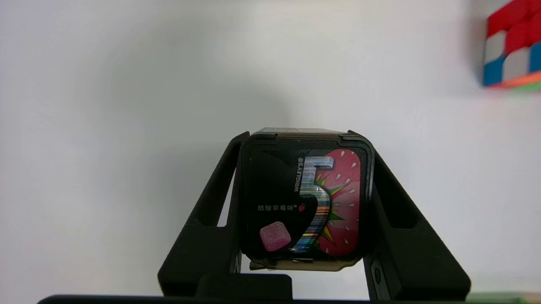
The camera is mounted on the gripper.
Question: What's the distance to pixel 305,171 from the camera position?
Answer: 9.3 cm.

Question: How much distance separates the camera from pixel 453,238?
Answer: 21.1 cm.

Question: Work out how far pixel 171,210 is from the camera's viewpoint.
Answer: 21.6 cm.

Question: How far into the scene is pixel 307,58, counting from the camera?
Answer: 21.3 cm.

Question: Looking at this photo, what's the depth of pixel 20,147?
Answer: 21.9 cm.

Question: Less than 9 cm from the camera: is that where pixel 30,233 is? Yes or no?
Answer: No.

Question: Estimate the distance between the camera and pixel 468,133.
Answer: 21.1 cm.

